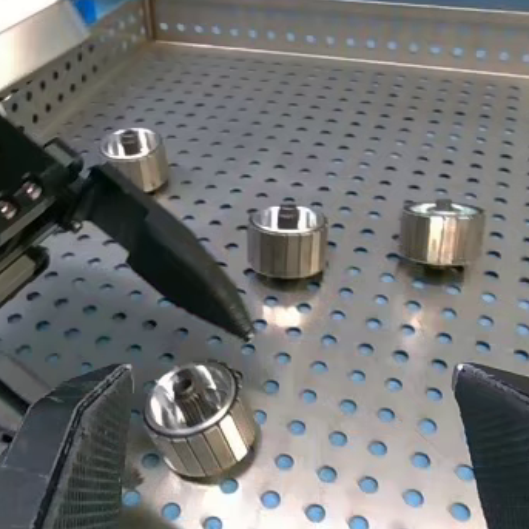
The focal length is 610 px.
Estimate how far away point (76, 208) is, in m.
0.210
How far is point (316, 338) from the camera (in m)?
0.255
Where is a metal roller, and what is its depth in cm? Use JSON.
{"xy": [196, 415], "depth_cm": 21.3}
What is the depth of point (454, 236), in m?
0.265
